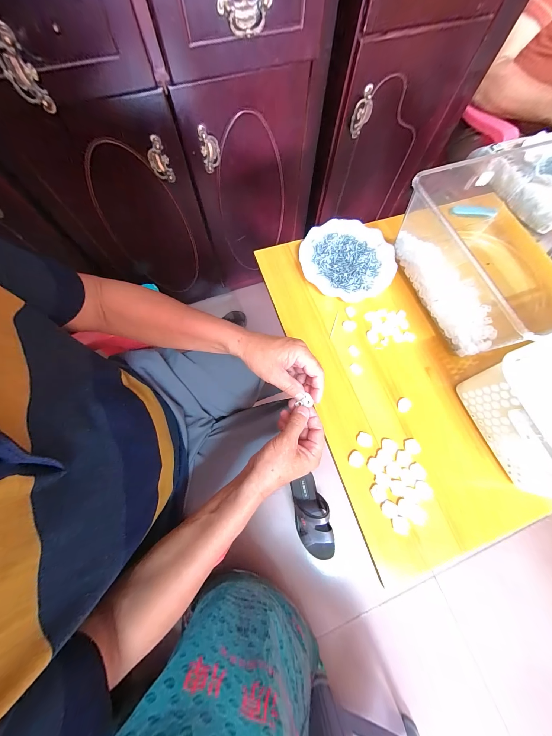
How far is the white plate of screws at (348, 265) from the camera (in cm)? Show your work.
Edge pixels: (299, 261), (396, 261)
True size ≈ 19.4 cm
Size in the image = 396 − 299 = 97 px
Focal length ≈ 240 px
Depth = focal length × true size ÷ size in the image = 240 × 19.4 ÷ 97 = 48.0 cm
